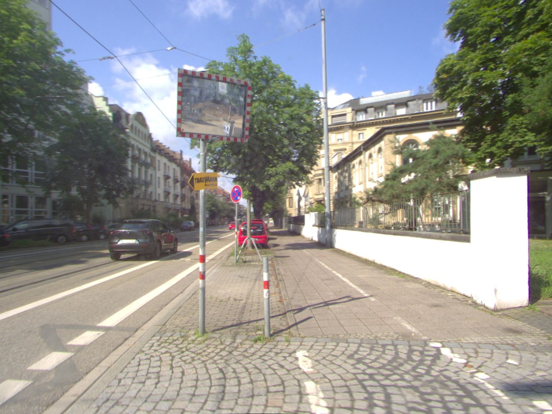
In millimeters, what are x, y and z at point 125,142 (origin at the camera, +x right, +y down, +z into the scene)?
(-16474, -6792, 36504)

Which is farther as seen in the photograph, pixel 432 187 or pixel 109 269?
pixel 432 187

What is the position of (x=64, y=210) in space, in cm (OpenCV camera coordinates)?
(-2546, 46, 3957)

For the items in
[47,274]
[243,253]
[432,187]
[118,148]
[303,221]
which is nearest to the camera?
[47,274]

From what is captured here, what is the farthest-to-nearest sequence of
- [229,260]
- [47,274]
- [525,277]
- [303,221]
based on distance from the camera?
1. [303,221]
2. [229,260]
3. [47,274]
4. [525,277]

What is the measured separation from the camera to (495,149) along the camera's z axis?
16.3 meters

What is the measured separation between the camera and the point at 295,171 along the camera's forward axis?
104 ft

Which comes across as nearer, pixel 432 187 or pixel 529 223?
pixel 529 223

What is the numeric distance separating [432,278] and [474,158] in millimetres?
13237

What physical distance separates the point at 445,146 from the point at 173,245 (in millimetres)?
14415

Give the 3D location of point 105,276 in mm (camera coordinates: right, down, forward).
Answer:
(-4298, 1676, 8305)

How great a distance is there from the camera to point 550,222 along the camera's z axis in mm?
20166

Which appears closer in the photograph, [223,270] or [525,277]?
[525,277]

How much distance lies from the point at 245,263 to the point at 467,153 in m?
13.1

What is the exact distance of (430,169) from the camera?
1867 cm

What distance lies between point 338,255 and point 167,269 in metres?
6.30

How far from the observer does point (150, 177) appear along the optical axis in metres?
64.6

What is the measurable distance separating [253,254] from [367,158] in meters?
20.6

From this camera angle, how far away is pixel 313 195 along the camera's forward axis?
63.8 metres

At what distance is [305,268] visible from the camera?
31.3 feet

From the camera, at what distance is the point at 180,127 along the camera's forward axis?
12.5 feet

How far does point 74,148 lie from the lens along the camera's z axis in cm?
2869

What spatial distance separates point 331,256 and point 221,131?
905 cm
